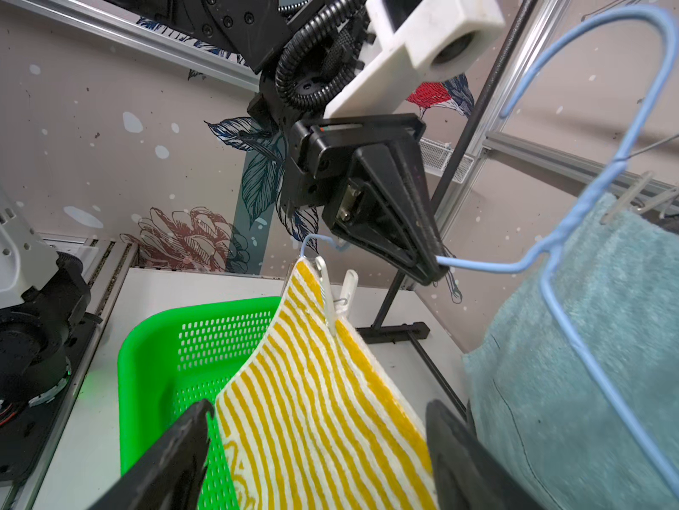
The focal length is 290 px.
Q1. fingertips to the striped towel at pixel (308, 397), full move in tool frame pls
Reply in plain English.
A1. Shift 0.9 cm left, 13.1 cm down and 10.9 cm forward.

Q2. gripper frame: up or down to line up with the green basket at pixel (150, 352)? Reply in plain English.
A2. In the gripper frame, pointing straight at the green basket at pixel (150, 352) requires the gripper to move down.

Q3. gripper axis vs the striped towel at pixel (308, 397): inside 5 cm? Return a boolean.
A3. False

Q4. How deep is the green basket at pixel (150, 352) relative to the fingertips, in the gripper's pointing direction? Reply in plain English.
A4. Close to 19.4 cm.

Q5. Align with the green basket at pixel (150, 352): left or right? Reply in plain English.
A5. Left!

